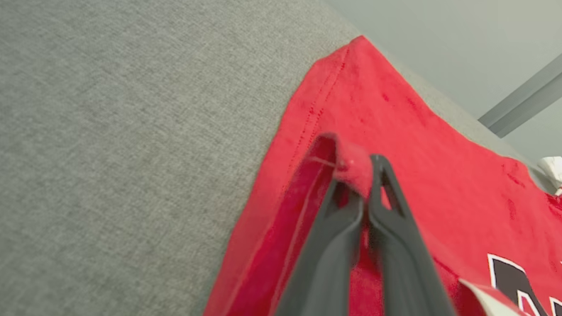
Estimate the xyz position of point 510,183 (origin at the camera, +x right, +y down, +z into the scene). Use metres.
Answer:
(0.183, 0.021, 0.249)

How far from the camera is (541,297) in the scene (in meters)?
0.186

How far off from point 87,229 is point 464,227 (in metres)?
0.187

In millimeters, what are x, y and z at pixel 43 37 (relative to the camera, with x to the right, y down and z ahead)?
(-92, -47, 150)

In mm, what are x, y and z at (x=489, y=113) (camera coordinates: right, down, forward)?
(399, -87, 602)

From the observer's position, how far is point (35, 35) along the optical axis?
149 millimetres

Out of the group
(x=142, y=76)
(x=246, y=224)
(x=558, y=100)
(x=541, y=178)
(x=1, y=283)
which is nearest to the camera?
(x=1, y=283)

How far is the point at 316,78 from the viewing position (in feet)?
0.681

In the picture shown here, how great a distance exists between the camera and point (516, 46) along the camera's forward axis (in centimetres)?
50.8

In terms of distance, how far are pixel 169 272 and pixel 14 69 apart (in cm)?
9.2

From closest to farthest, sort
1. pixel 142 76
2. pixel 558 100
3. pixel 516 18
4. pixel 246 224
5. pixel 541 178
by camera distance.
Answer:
pixel 246 224 → pixel 142 76 → pixel 541 178 → pixel 516 18 → pixel 558 100

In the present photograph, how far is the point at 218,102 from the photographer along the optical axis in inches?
6.61

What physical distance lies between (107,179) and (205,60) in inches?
3.12

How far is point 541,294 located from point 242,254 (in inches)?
7.43

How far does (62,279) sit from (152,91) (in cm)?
7.9

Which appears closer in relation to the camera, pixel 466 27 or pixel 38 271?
pixel 38 271

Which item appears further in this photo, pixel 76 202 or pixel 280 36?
pixel 280 36

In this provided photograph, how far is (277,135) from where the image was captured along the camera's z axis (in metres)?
0.169

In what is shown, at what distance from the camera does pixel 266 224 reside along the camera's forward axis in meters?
0.136

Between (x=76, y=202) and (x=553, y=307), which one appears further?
(x=553, y=307)

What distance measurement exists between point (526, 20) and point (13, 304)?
646mm

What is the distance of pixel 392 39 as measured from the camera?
579 mm

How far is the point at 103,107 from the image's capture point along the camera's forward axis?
14.3 centimetres
